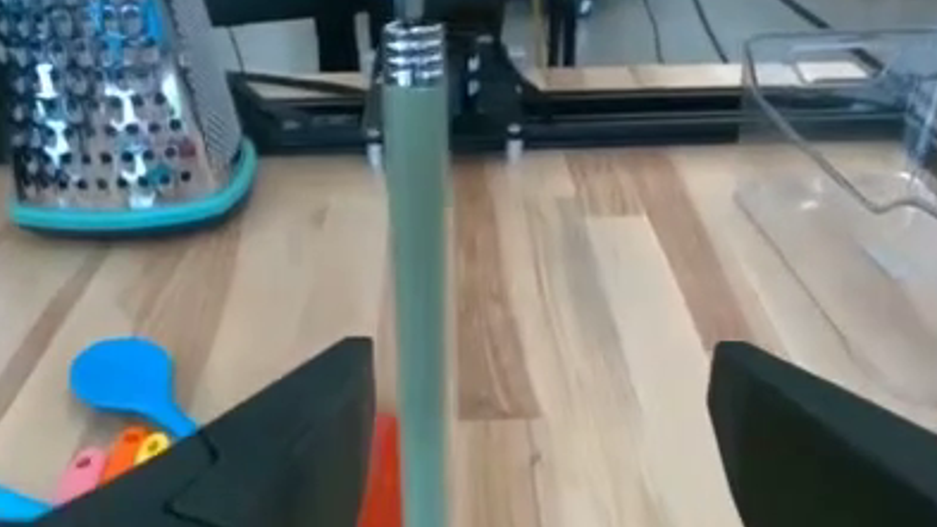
The orange utensil at (129, 439), left or right of the fingertips, and how much?
(a) right 165mm (b) left 165mm
b
Robot, how far forward along the tool axis is the orange utensil at (129, 439) from your fingertips?
(a) 318mm (b) 198mm
b
In the gripper's camera frame: up or down to point at the orange utensil at (129, 439)?
(a) up (b) down
b
